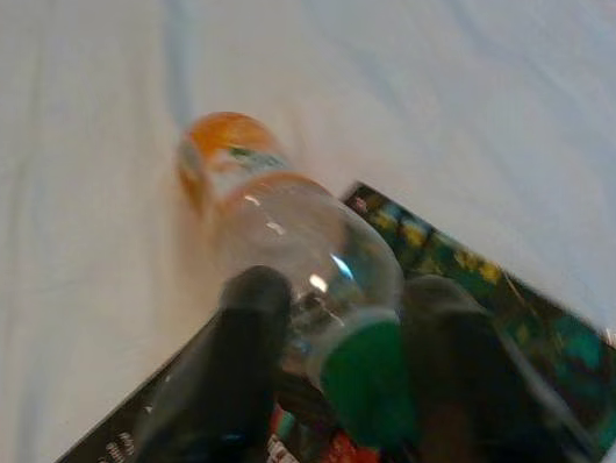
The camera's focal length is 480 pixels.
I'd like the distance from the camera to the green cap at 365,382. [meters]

0.102 m

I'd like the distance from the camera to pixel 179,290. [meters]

0.237 m

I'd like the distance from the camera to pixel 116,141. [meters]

0.303 m

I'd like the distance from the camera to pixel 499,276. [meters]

0.206 m

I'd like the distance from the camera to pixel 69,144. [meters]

0.309 m

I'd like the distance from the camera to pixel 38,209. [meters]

0.284 m

